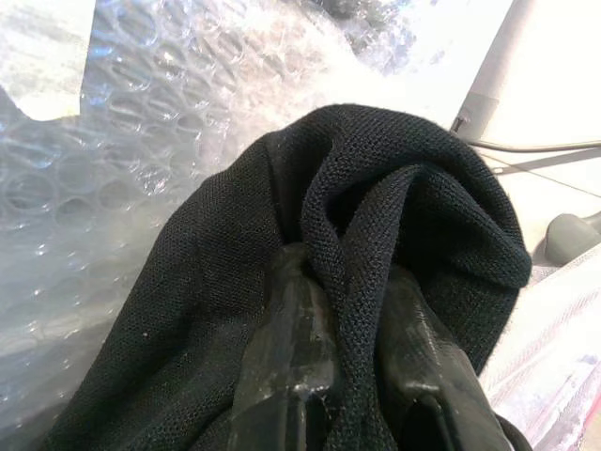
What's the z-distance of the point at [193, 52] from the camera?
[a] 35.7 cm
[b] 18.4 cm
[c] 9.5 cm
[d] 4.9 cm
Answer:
[c] 9.5 cm
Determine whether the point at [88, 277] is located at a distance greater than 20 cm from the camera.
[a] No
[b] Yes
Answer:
[a] No
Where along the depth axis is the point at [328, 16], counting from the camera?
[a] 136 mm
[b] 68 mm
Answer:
[a] 136 mm
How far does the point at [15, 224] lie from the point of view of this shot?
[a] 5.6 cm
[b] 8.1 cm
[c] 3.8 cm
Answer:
[b] 8.1 cm
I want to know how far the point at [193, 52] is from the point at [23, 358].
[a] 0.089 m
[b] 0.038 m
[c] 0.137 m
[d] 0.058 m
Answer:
[a] 0.089 m
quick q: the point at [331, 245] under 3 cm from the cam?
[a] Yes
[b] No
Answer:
[b] No
